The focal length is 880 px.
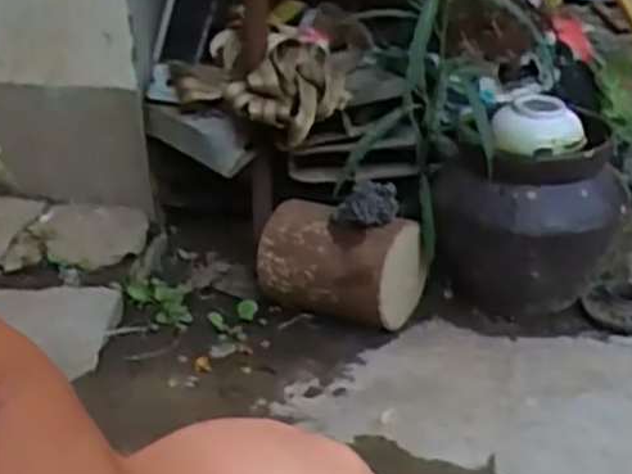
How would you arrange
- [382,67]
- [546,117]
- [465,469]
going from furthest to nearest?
[382,67] > [546,117] > [465,469]

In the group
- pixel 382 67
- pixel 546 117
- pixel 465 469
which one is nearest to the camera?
pixel 465 469

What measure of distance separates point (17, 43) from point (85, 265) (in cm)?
31.5

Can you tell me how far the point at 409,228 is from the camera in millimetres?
1182

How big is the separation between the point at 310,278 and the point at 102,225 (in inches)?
15.18

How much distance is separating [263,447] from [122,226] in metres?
1.082

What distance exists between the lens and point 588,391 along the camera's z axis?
1102 millimetres

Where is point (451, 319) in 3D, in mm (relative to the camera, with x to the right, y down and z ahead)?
(195, 118, 1257)

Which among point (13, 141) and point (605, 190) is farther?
point (13, 141)

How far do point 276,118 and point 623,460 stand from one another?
0.601m

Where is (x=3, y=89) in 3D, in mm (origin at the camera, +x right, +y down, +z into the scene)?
(-433, -204, 1239)

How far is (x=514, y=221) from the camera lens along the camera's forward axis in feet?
3.772

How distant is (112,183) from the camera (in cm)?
138.1

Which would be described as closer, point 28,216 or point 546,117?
point 546,117

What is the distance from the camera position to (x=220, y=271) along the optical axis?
133.8 centimetres

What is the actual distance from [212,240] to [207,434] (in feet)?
3.647

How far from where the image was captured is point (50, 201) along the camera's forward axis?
1.400m

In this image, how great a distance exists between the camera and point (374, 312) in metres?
1.188

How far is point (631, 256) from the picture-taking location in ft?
4.537

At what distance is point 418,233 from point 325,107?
0.224 meters

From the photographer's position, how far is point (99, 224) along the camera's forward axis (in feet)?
4.506

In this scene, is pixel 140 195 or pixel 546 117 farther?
pixel 140 195

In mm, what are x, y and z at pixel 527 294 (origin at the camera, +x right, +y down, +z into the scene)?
(288, 79, 1187)
